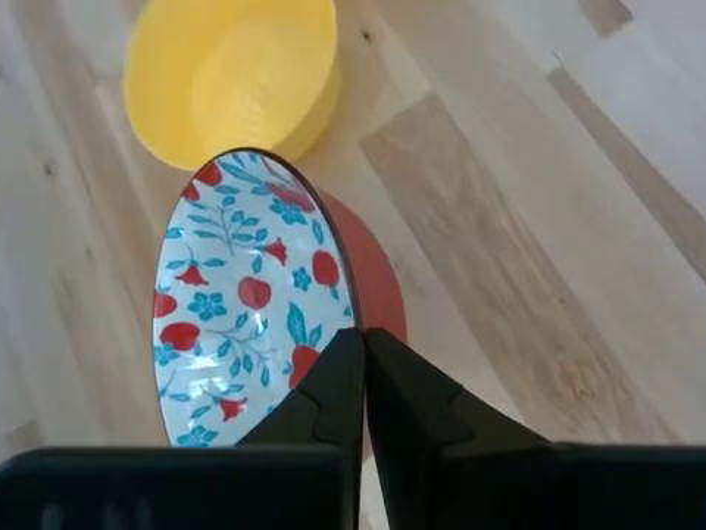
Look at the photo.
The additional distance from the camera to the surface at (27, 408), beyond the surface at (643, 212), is 8.4 cm.
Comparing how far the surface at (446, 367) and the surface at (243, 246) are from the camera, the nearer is the surface at (243, 246).
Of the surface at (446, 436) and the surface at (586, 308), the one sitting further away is the surface at (586, 308).
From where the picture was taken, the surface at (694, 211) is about 20.5 cm away.
